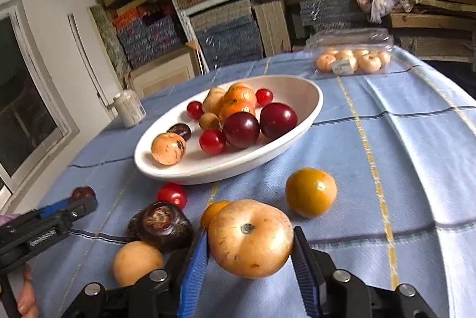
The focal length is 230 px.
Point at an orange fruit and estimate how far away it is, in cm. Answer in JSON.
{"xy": [310, 189], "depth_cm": 15.4}
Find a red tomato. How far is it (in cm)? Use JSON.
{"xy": [173, 194], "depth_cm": 20.8}
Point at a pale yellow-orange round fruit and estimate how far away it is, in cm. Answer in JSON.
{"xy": [137, 259], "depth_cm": 15.7}
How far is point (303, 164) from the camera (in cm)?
22.0
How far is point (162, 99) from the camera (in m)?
0.599
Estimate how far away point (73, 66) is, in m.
1.042
